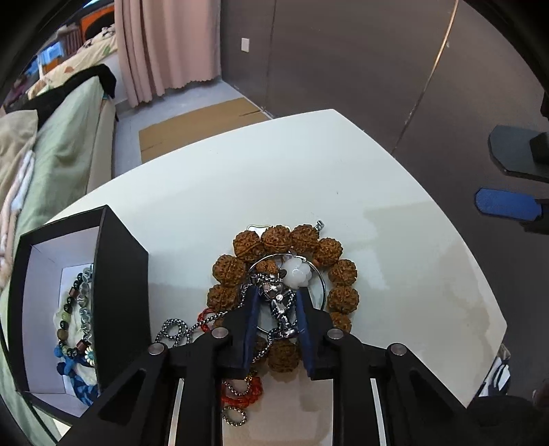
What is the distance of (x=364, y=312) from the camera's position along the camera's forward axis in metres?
0.127

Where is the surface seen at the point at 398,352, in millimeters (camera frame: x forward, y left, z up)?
(61, -46, -43)

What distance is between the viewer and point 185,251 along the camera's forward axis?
138 mm

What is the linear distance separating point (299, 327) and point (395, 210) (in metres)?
0.141

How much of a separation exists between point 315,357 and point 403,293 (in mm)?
103

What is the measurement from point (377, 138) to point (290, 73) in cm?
49.5

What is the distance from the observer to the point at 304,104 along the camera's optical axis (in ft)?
2.441

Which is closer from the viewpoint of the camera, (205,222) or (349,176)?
(205,222)

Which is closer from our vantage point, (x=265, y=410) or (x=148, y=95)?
(x=265, y=410)

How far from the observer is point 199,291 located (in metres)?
0.126

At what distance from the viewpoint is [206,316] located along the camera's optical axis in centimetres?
11.8

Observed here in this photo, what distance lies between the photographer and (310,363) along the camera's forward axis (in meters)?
0.069

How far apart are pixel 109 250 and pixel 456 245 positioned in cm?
27.6

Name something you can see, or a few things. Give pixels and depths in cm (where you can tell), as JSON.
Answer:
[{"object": "silver pendant chain", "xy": [281, 309]}, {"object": "white table", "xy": [395, 240], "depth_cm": 15.5}, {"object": "brown bead bracelet", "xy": [285, 240]}]

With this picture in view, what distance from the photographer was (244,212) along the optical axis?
0.157m

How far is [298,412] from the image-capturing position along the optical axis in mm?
94

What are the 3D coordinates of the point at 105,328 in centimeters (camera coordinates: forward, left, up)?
(6.3, 7.4, -3.9)

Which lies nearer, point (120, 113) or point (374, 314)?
point (374, 314)
